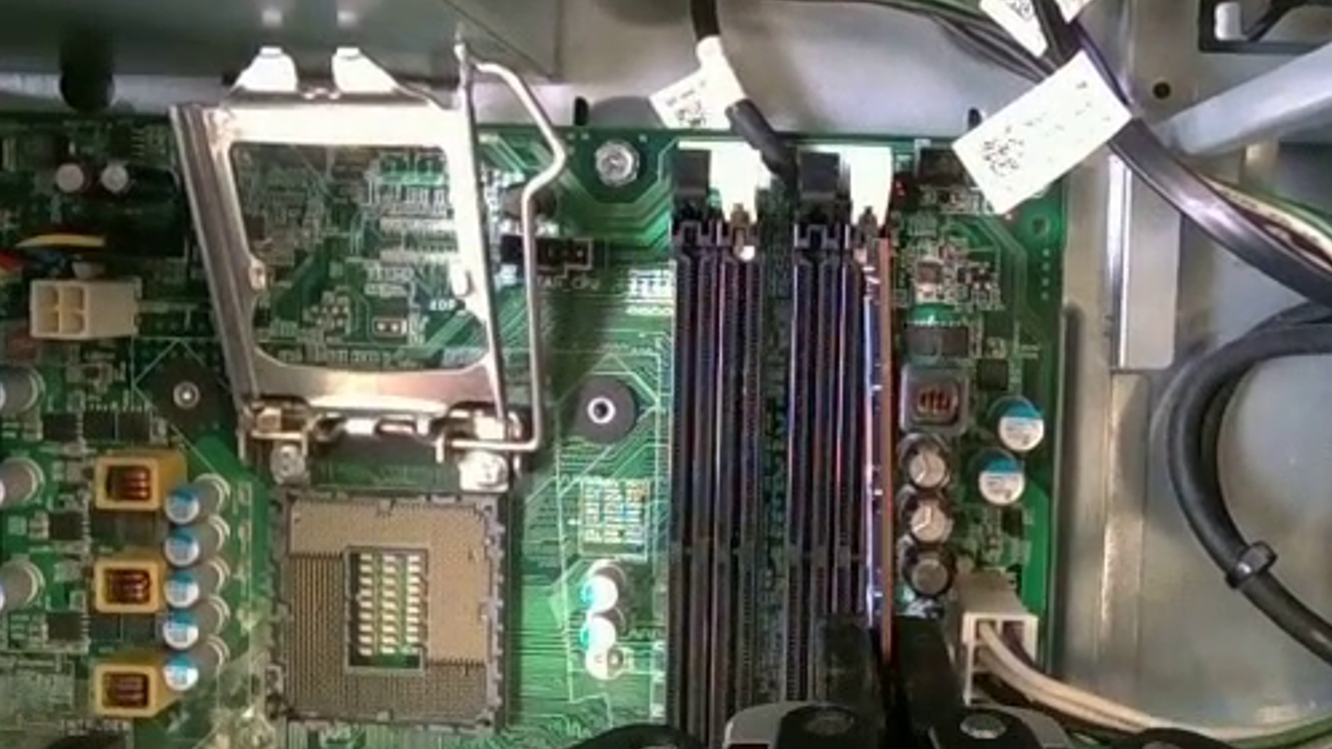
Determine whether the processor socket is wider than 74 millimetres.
No.
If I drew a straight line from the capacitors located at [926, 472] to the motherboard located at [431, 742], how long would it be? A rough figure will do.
103 millimetres.
